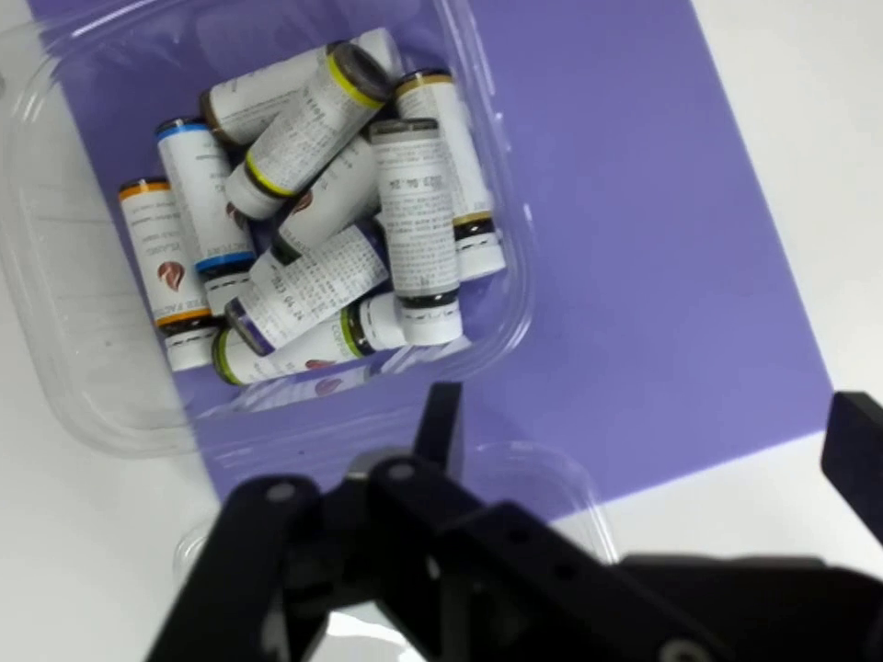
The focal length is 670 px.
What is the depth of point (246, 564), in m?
0.092
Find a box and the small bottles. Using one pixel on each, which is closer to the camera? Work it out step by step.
Box: at (82, 313), depth ≈ 30.7 cm
Small bottles: at (417, 222), depth ≈ 23.7 cm
Depths: 23.7 < 30.7
Answer: small bottles
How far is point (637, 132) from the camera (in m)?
0.265
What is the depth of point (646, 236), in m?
0.268
